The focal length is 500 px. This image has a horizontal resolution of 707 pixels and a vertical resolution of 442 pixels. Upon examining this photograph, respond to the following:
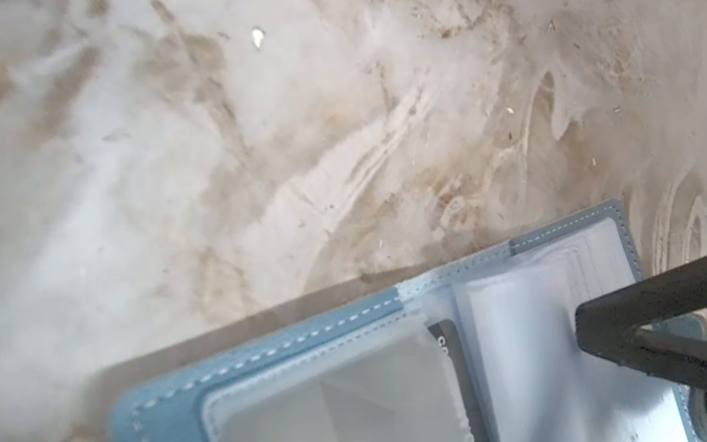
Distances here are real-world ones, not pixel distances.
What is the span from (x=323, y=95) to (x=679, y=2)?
19.9 centimetres

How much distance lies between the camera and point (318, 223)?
0.111 m

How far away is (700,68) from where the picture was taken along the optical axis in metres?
0.224

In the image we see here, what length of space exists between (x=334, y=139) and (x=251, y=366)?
51 mm

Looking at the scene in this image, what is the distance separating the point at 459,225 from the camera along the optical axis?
0.130 meters

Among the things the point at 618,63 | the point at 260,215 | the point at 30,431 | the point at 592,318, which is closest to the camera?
the point at 30,431

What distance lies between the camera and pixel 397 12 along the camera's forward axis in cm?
13.7

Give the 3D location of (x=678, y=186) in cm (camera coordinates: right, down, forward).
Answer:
(13.2, -1.3, 19.3)

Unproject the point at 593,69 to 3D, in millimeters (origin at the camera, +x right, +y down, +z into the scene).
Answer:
(86, -50, 178)

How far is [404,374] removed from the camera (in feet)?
0.350

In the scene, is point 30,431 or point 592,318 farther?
point 592,318

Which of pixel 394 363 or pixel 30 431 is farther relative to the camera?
pixel 394 363

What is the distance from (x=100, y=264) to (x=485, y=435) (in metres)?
0.087

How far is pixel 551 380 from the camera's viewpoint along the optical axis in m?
0.123

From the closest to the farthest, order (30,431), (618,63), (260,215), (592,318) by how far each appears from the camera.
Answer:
(30,431), (260,215), (592,318), (618,63)

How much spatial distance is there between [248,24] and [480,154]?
0.066m

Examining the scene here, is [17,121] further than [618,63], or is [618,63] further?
[618,63]

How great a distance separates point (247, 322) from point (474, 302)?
0.174ft

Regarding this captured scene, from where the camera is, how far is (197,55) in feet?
0.351

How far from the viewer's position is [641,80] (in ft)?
0.639

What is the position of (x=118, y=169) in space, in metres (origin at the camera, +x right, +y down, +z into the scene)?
(-0.040, -0.008, 0.094)

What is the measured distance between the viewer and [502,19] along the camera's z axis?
0.158 meters

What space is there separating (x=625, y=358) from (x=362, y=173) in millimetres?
85
